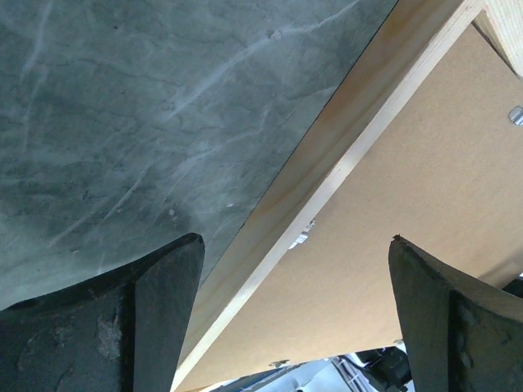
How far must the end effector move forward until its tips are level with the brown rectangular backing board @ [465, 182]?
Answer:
That'd be 3.3in.
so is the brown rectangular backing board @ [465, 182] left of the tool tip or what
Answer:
No
